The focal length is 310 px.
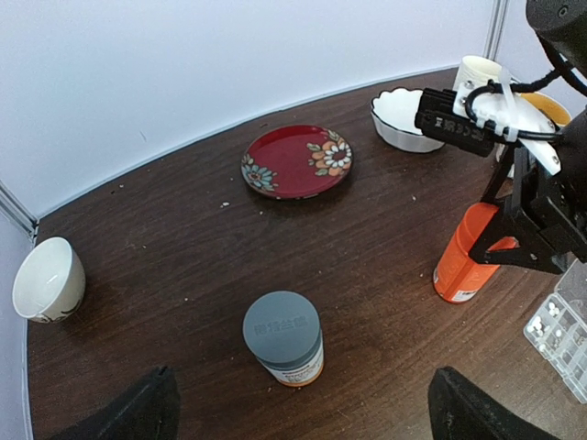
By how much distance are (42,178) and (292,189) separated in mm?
472

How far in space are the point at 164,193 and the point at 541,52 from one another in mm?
895

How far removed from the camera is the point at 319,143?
17.96 inches

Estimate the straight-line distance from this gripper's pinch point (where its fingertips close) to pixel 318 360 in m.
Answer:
0.146

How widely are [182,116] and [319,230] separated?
331 millimetres

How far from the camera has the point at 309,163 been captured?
1.416 ft

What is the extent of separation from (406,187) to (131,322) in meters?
0.391

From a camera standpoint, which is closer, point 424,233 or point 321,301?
point 321,301

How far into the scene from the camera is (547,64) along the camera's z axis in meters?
0.520

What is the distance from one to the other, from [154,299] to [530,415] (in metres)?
0.436

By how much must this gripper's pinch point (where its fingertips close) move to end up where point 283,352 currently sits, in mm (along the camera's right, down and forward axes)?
(-13, 25, 92)

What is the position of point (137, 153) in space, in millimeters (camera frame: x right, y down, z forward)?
(-304, -140, 503)

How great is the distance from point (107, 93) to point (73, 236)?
0.784ft

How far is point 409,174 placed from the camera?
0.413 metres

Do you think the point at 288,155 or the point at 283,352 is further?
the point at 288,155

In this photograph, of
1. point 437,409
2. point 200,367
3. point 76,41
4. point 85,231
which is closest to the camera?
point 437,409

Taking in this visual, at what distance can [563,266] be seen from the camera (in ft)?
0.509

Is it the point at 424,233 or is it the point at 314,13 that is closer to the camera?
the point at 424,233

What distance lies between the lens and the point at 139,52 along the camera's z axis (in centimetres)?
38.0

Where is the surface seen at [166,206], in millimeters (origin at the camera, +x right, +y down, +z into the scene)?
(-198, -33, 422)

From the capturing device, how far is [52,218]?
0.444 meters

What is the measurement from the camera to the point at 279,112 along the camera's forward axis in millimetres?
537

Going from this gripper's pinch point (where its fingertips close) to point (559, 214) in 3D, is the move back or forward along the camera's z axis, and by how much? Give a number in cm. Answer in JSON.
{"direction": "forward", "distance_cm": 3.6}

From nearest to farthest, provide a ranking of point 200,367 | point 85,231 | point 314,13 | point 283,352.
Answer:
1. point 283,352
2. point 200,367
3. point 85,231
4. point 314,13

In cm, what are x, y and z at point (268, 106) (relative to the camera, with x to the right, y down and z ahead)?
(-6.4, -23.3, 55.5)

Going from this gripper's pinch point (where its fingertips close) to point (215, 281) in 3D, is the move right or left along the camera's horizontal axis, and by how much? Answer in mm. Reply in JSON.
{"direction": "left", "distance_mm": 100}

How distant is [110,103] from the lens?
1.354ft
